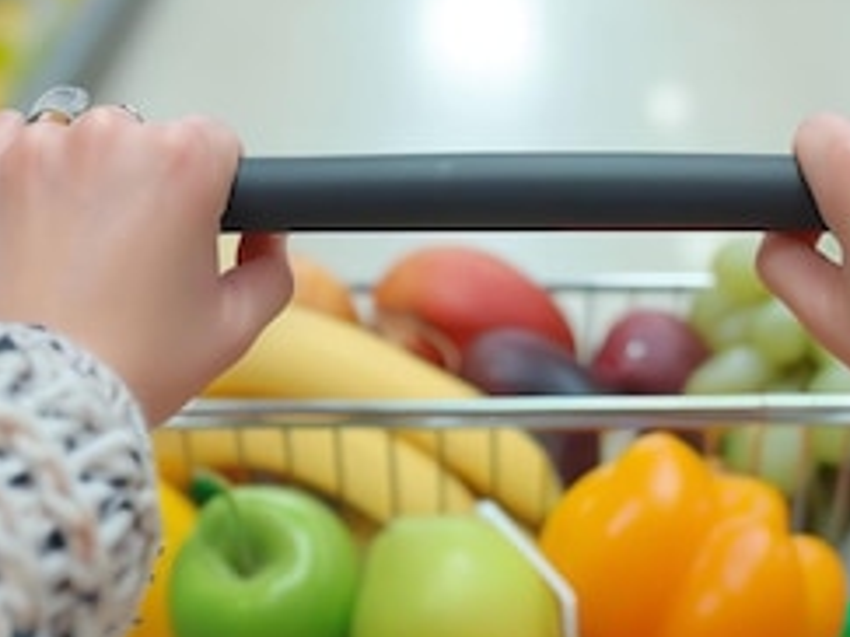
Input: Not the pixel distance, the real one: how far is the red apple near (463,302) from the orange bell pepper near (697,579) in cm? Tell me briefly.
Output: Estimated: 16.8 centimeters.
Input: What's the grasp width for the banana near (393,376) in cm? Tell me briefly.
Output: Approximately 3.4 centimeters.
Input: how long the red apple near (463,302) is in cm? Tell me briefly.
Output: Somewhere around 8.0 centimeters.
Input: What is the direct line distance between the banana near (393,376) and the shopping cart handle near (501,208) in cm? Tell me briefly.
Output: 20.6 centimeters or so.
